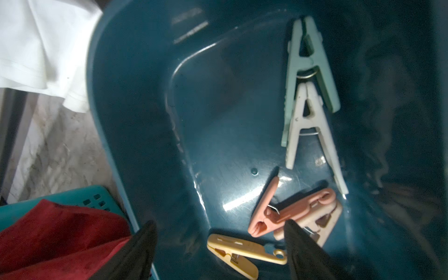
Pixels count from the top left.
In camera coordinates, the tan clothespin at pixel (242, 252) has a depth of 152 mm.
The end effector points straight at the tan clothespin at pixel (242, 252) after shifting 20 mm to the right and 72 mm down.
Measured along the approach axis, the fingertips are short of the dark teal bin at pixel (145, 121) by 61 mm.
